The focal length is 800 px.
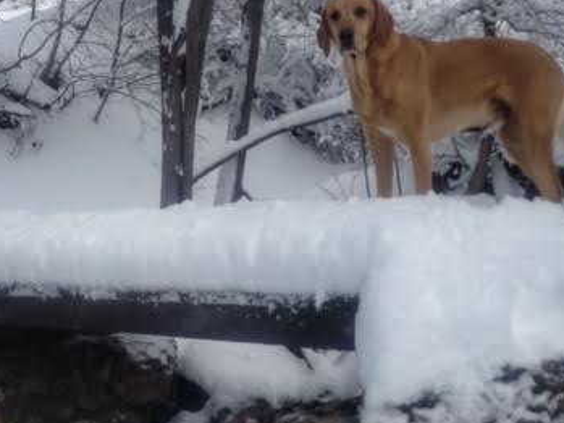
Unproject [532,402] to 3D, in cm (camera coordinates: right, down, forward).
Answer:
(52, 40, 168)

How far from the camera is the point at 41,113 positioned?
21.7ft

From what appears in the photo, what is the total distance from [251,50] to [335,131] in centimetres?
289

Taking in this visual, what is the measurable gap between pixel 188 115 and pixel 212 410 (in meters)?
1.58

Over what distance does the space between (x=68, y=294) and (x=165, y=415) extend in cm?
147

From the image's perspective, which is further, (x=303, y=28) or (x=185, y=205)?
(x=303, y=28)

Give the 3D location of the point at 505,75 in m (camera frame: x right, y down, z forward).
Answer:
(0.98, -0.60, 3.56)

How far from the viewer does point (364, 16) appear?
3.29m

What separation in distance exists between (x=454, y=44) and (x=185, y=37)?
58.7 inches

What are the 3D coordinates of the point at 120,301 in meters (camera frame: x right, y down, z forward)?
(-0.52, 0.29, 2.55)

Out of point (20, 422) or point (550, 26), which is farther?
point (550, 26)

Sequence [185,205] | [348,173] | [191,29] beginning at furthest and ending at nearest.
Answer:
[348,173]
[191,29]
[185,205]

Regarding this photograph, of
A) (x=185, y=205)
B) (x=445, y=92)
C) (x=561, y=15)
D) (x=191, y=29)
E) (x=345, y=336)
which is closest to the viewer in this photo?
(x=345, y=336)

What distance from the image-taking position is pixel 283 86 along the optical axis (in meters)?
7.66

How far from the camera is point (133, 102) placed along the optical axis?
7254 millimetres

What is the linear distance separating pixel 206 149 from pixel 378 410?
5754mm

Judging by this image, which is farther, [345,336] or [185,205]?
[185,205]

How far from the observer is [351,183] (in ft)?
20.0

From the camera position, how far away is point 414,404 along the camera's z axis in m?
1.68

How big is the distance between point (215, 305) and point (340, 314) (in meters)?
0.41

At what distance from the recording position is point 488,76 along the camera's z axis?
140 inches

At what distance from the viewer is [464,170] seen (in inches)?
241

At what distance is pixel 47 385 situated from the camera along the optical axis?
3551mm
